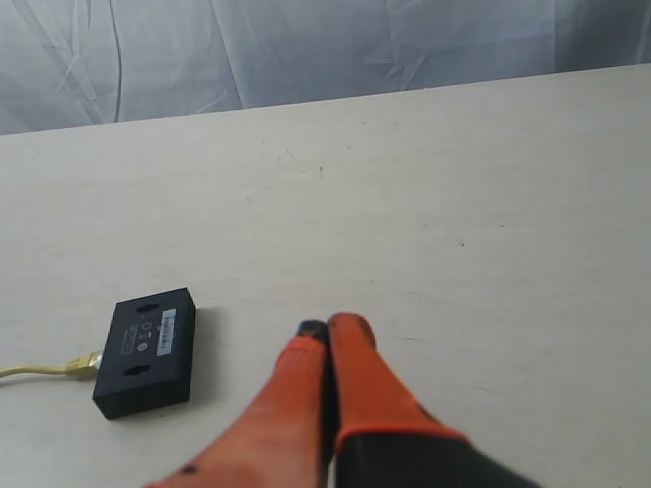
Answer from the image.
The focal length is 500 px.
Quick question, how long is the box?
3 inches
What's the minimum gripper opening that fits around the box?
2 inches
